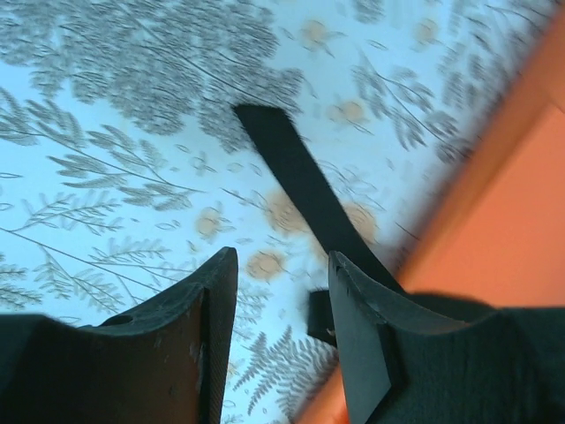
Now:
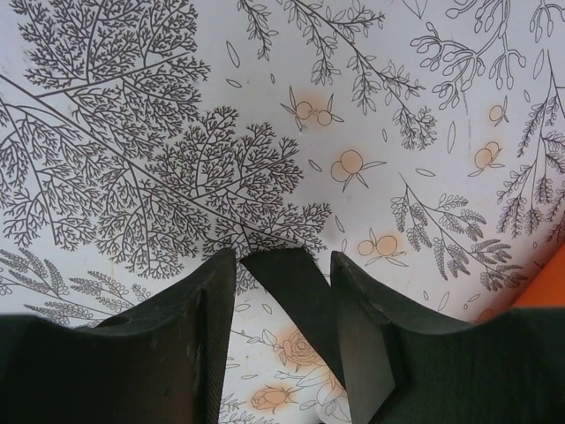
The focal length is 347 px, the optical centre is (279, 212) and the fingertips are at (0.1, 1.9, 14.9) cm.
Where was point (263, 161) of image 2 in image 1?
[245, 27]
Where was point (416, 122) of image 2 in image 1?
out of view
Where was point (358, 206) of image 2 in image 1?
[326, 73]
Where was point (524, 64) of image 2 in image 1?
out of view
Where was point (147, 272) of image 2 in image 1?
[152, 128]
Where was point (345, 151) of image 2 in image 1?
[311, 22]
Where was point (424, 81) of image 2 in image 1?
out of view
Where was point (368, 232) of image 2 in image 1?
[336, 99]
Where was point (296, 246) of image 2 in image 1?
[277, 107]
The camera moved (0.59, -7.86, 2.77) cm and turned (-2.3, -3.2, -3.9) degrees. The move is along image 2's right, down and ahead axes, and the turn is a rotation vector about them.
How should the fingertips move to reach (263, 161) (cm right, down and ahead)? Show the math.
Match in image 1: (245, 27)
Lens distortion: small
With the camera's turn undone = (245, 27) rotated by (2.3, 3.2, 3.9) degrees = (277, 8)
Disparity in y = 8 - 161 = -153 px
Pixels from centre = 8 - 212 = -204 px
Depth = (focal length · move down - pixels from centre · move ahead) / disparity = (347 · (-7.86) - (-204) · 2.77) / (-153) = (-2727.42 - (-565.08)) / (-153) = -2162.34 / (-153) = 14.1 cm
Right of the camera = (x - centre x) · depth / focal length = (263 - 279) · 14.1 / 347 = -0.7 cm
Down from the camera = (y - centre y) · depth / focal length = (161 - 212) · 14.1 / 347 = -2.1 cm
Offset = (right, down, depth) - fingertips = (-0.7, -2.1, 14.1) - (0.1, 1.9, 14.9) = (-0.8, -4.0, -0.8) cm
Between the fingers? no
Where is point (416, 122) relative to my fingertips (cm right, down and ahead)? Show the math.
Match in image 1: out of view, so can't triangulate
Estimated depth ≈ 14.7 cm
Right of the camera = (x - centre x) · depth / focal length = (416 - 279) · 14.7 / 347 = 5.8 cm
Down from the camera = (y - centre y) · depth / focal length = (122 - 212) · 14.7 / 347 = -3.8 cm
Offset = (right, down, depth) - fingertips = (5.8, -3.8, 14.7) - (0.1, 1.9, 14.9) = (5.7, -5.7, -0.2) cm
Between the fingers? no
